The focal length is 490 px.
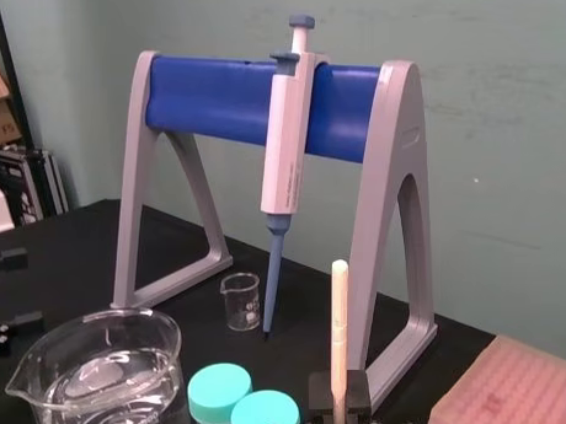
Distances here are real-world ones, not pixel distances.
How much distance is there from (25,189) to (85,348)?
1519mm

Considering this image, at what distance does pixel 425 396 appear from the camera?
40.7 cm

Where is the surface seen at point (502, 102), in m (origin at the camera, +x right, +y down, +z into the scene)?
(0.307, -0.153, 0.658)

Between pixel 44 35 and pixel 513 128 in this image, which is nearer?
pixel 513 128

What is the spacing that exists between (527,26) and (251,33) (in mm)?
504

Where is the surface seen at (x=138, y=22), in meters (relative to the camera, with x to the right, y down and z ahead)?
(-0.340, -0.447, 1.156)

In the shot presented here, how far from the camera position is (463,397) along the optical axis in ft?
1.092

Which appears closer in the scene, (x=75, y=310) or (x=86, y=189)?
(x=75, y=310)

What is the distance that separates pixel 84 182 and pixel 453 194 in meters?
1.276

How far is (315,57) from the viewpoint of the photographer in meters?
0.355

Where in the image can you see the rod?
(338, 326)

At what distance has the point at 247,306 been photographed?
499 mm

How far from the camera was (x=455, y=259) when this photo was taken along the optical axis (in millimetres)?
787

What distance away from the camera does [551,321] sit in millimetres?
709

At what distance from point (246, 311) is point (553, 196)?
17.94 inches

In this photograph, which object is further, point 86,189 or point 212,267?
point 86,189

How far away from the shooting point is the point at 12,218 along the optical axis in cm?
177.9

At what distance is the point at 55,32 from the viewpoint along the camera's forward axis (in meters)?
1.431
